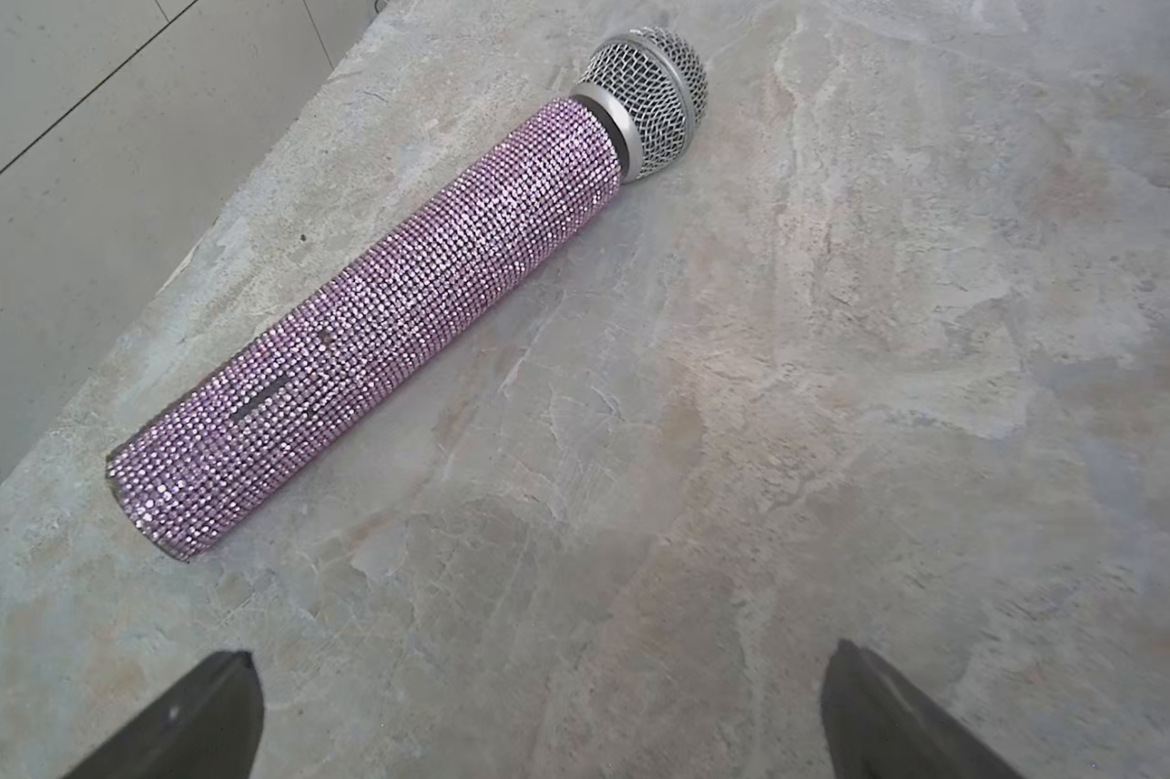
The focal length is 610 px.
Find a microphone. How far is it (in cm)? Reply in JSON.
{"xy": [232, 440], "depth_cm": 17.0}
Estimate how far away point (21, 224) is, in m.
0.249
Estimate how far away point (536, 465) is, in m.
0.185
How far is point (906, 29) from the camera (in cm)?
27.9
